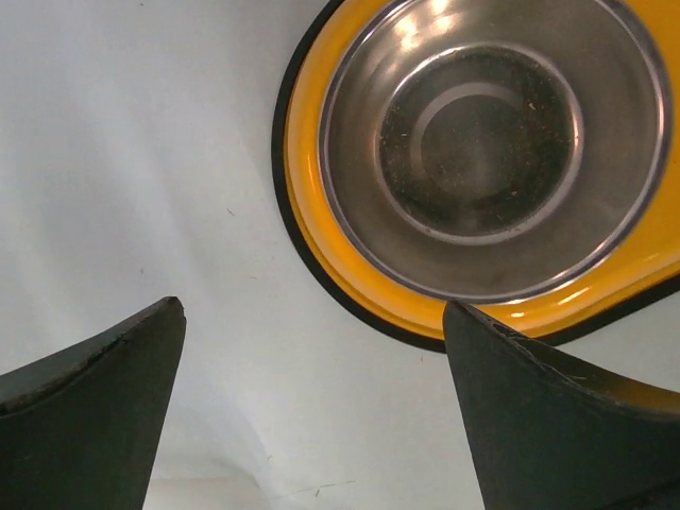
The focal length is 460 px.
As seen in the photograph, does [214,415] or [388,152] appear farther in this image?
[214,415]

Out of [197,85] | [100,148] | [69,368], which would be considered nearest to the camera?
[69,368]

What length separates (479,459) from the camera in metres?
0.120

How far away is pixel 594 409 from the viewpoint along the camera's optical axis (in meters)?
0.071

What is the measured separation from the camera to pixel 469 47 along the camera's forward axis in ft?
0.696

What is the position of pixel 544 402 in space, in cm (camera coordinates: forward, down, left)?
(8.6, 2.7, -3.8)

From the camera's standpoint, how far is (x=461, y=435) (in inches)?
10.37

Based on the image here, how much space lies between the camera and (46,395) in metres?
0.074

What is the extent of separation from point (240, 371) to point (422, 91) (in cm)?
19.6

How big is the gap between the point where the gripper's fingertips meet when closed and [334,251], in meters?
0.074

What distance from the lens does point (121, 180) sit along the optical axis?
0.936ft

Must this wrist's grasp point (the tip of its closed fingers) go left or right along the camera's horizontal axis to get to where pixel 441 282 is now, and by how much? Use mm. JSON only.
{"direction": "right", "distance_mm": 57}

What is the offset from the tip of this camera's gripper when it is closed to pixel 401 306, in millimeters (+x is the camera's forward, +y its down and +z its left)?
(71, 7, -39)

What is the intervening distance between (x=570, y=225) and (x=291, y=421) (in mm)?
194

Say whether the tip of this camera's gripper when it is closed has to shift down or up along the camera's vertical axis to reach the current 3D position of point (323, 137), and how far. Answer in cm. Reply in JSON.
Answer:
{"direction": "up", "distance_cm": 7.2}

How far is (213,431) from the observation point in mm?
301

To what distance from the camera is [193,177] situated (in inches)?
10.79

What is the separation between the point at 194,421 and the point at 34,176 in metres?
0.200

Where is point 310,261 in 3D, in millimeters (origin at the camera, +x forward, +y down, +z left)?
(266, 4, 17)

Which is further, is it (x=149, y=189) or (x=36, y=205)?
(x=36, y=205)

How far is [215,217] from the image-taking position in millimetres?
275

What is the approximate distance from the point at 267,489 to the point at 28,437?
0.865 feet

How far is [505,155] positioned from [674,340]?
0.407ft

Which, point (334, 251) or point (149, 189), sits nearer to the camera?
point (334, 251)

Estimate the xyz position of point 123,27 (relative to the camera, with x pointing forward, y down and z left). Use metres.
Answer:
(0.269, -0.138, 0.131)

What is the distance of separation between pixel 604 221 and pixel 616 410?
0.150 m

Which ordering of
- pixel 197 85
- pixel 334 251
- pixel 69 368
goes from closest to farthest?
pixel 69 368, pixel 334 251, pixel 197 85
